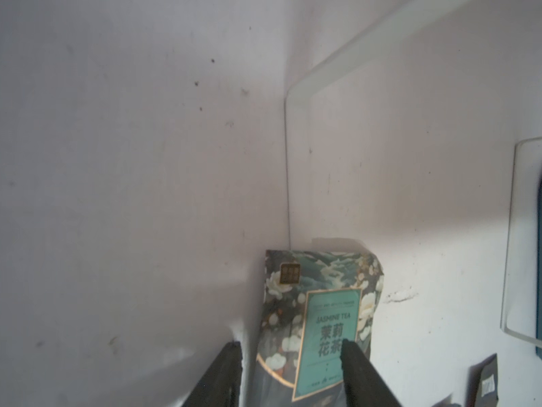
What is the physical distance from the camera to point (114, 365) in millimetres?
79

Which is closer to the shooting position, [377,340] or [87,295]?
[87,295]

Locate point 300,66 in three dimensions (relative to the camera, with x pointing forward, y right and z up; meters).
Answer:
(0.110, 0.014, 0.060)

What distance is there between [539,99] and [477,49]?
0.585ft

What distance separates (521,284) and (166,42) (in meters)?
0.448

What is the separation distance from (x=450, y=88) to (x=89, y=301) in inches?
9.97

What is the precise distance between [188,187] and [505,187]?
1.077ft

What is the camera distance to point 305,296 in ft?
0.348

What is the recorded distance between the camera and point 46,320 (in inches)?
2.78

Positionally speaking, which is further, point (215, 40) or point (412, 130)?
point (412, 130)

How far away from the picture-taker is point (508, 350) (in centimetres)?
27.7

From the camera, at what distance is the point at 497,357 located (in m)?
0.259

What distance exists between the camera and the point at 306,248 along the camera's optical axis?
11.7 centimetres

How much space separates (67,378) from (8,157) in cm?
6.6

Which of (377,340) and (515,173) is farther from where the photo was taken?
(515,173)

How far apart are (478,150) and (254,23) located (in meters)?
0.228

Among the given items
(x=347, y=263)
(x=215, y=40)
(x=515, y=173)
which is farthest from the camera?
(x=515, y=173)

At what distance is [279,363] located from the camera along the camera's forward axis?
0.102 metres

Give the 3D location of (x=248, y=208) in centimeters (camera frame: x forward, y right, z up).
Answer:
(10.1, -1.0, -0.3)

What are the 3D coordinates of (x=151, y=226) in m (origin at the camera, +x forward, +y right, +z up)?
(0.084, -0.043, -0.008)

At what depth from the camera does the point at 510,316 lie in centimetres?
27.4

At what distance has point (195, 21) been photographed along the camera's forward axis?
8.8cm

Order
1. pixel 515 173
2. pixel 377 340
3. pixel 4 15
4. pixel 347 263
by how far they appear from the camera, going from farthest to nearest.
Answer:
1. pixel 515 173
2. pixel 377 340
3. pixel 347 263
4. pixel 4 15
